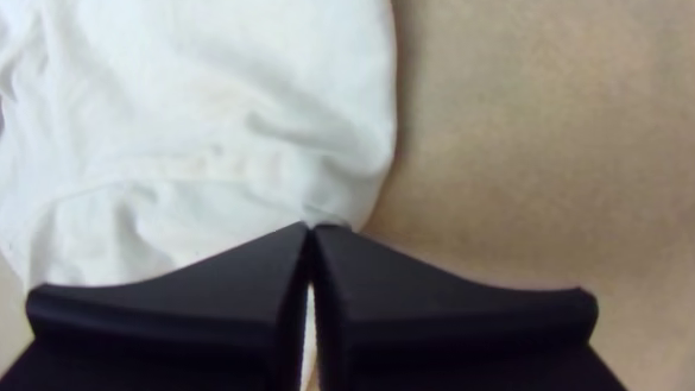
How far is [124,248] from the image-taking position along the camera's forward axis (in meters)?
0.148

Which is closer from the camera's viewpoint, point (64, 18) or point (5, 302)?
point (64, 18)

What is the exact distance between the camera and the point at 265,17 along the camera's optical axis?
0.388 feet

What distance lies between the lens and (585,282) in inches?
4.23

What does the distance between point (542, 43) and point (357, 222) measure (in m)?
0.074

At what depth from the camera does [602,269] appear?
10.5 centimetres

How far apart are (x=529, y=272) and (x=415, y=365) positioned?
0.084 meters

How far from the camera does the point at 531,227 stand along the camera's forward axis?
0.110 m

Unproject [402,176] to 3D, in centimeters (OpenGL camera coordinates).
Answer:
(1.6, 0.5, -11.7)

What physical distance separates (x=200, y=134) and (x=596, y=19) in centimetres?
13.1

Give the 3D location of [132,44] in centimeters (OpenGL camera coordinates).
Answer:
(-8.4, 5.7, -13.6)

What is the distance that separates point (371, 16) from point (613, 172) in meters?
0.085

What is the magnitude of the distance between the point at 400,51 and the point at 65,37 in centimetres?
15.9

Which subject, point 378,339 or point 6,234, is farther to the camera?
point 6,234

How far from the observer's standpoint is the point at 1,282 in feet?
0.680

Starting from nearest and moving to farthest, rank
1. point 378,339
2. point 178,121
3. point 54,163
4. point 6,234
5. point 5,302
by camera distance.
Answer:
point 378,339 → point 178,121 → point 54,163 → point 6,234 → point 5,302

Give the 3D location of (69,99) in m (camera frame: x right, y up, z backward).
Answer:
(-0.123, 0.038, -0.147)

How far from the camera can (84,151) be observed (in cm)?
15.0

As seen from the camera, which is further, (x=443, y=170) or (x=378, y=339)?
(x=443, y=170)

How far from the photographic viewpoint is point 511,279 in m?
0.114

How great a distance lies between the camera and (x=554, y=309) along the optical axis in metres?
0.043

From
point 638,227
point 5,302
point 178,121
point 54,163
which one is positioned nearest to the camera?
point 638,227

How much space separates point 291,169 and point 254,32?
0.045 meters
